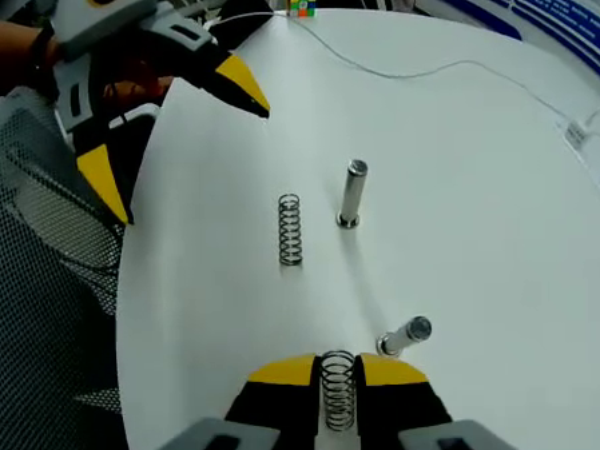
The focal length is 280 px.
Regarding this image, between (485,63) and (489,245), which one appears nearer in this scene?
(489,245)

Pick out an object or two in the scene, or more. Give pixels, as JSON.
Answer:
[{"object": "little spring", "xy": [337, 398]}]

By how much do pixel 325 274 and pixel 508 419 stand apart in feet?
0.564

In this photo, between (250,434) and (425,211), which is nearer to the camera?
(250,434)

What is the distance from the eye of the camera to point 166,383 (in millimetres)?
148

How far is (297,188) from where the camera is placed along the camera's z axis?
0.226 metres

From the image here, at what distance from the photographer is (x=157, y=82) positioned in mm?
197

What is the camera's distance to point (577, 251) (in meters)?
0.178

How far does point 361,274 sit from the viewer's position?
0.185 m

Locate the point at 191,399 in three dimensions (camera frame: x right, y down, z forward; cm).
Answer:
(-7.2, 10.9, 14.4)

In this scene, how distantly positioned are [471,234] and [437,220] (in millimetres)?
31

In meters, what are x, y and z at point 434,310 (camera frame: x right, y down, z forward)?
(0.089, 0.058, 0.167)

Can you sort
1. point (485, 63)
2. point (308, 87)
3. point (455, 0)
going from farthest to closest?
point (455, 0) > point (485, 63) > point (308, 87)

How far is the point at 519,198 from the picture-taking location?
215 millimetres

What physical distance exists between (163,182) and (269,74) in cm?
20.4

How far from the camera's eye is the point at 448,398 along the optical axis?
13.4cm

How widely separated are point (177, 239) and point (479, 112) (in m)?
0.370

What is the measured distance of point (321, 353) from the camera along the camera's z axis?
0.519ft
